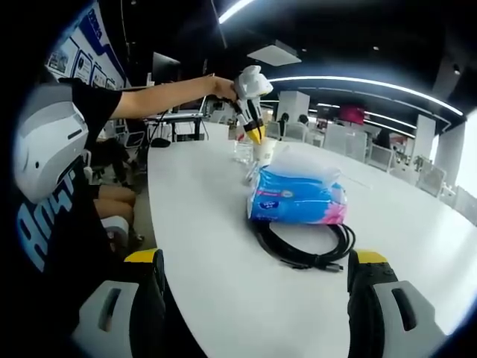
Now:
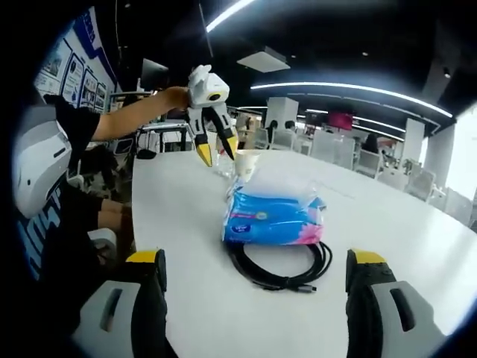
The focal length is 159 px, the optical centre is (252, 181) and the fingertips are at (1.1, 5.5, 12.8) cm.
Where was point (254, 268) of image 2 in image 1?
[281, 246]
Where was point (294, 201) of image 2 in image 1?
[318, 181]
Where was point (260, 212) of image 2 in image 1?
[285, 191]
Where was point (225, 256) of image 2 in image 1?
[250, 234]
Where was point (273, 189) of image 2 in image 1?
[297, 169]
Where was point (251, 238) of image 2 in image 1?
[278, 215]
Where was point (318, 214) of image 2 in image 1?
[341, 194]
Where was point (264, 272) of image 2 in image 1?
[293, 250]
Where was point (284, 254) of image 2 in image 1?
[307, 234]
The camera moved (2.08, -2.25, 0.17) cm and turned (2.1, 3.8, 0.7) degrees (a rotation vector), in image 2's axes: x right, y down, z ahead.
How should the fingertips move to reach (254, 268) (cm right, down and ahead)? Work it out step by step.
In image 1: (281, 246)
Lens distortion: too large to triangulate
Estimated depth ≈ 16.8 cm
Right of the camera ≈ 0.3 cm
Down from the camera ≈ 10.3 cm
From the fingertips = (right, down, depth) − fingertips = (0.3, 10.3, 16.8) − (1.1, 5.5, 12.8) = (-0.8, 4.8, 4.0) cm
Would closing now pinch that exact spot? no
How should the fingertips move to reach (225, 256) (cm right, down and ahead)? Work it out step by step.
In image 1: (250, 234)
Lens distortion: too large to triangulate
Estimated depth ≈ 19.1 cm
Right of the camera ≈ -3.5 cm
Down from the camera ≈ 9.8 cm
From the fingertips = (right, down, depth) − fingertips = (-3.5, 9.8, 19.1) − (1.1, 5.5, 12.8) = (-4.6, 4.3, 6.3) cm
Would closing now pinch that exact spot? no
